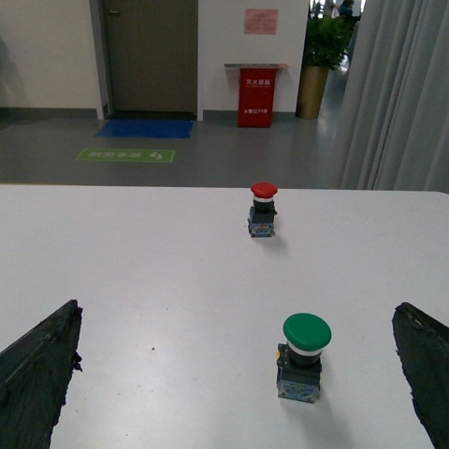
If a depth cutoff kept only the closer of the green-capped button seen at (308, 332) and the red button seen at (262, 189), would the green-capped button seen at (308, 332) be cut out?
Answer: No
In the picture, is moving to the green-capped button seen at (308, 332) from the centre a move away from or towards the right edge?
Answer: Towards
